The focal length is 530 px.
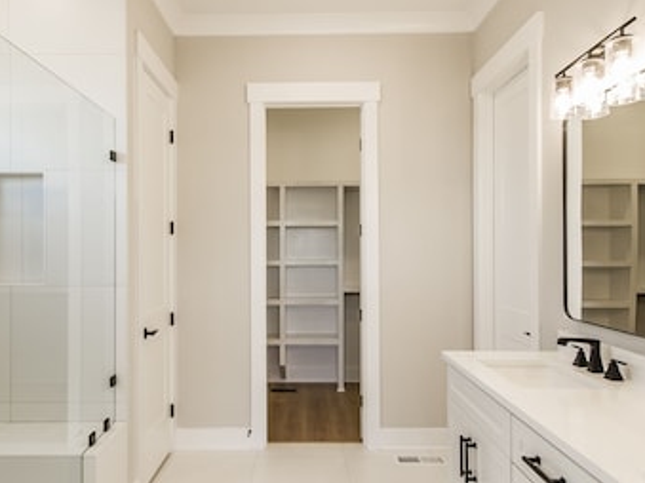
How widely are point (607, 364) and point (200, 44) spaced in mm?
2987

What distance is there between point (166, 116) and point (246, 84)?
1.90 ft

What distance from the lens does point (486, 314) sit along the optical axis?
334 cm

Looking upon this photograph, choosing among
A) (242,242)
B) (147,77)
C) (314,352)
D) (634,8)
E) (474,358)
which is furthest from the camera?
(314,352)

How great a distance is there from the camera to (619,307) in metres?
1.87

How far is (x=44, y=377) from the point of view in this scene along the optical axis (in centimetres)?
232

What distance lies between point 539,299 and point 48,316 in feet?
7.51

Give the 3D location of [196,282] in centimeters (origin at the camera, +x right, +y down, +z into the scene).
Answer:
(-84, 27, 349)

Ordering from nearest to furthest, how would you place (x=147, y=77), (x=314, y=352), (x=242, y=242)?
(x=147, y=77), (x=242, y=242), (x=314, y=352)

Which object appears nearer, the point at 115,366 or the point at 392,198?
the point at 115,366

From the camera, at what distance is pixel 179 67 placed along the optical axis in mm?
3504

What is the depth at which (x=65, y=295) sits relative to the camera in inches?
95.5

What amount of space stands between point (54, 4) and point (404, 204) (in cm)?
229

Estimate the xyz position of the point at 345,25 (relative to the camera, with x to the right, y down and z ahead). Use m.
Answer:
(0.14, -1.42, 3.51)

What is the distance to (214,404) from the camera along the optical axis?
346 cm

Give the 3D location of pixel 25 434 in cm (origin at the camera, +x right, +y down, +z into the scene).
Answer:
(-127, 83, 219)

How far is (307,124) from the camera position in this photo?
525 cm

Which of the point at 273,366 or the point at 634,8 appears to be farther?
the point at 273,366

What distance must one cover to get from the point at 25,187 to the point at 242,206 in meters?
1.42

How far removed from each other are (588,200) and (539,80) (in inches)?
30.0

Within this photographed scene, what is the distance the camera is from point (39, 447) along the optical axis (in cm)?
218

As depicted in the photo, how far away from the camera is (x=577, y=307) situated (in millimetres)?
2185

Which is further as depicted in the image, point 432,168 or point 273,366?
point 273,366
